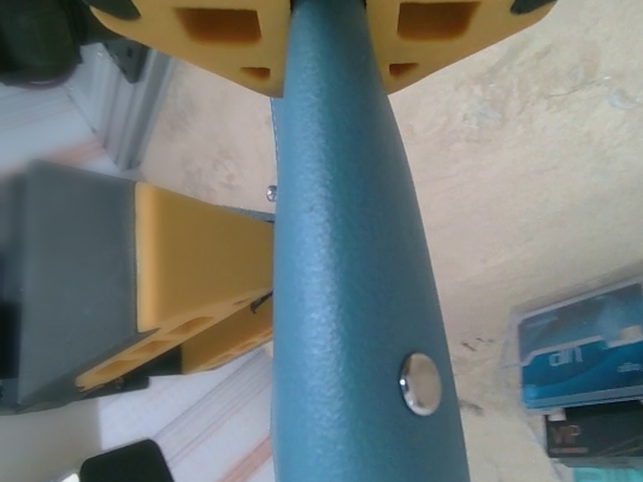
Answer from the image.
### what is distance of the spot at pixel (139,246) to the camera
111 millimeters

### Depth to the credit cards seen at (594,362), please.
259 millimeters

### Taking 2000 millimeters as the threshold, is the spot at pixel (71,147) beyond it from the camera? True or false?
false

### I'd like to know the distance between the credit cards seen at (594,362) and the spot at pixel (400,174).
261 millimeters

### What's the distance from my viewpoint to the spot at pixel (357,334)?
49 millimeters

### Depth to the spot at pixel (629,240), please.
253 millimeters

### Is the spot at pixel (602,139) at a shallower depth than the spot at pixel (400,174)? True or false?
false

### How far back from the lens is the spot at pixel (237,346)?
167 millimeters

